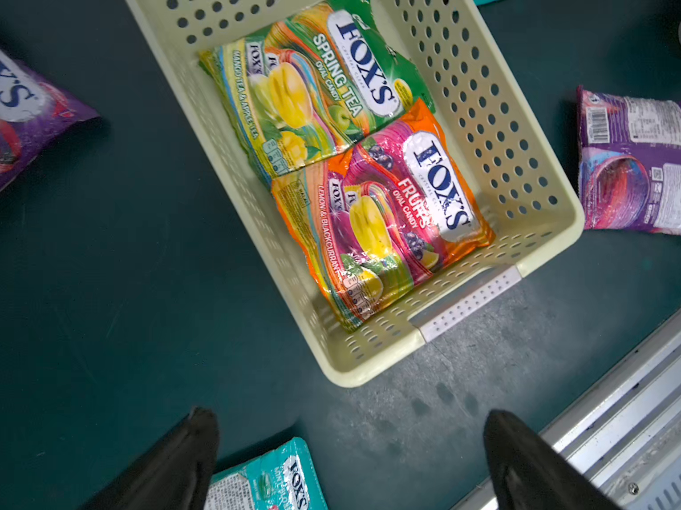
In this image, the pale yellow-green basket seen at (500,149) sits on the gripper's right.
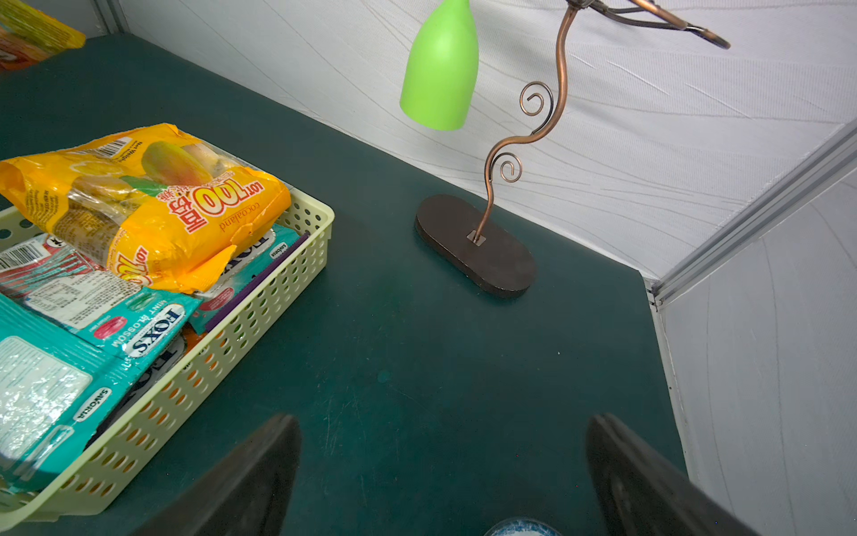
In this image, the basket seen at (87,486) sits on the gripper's left.
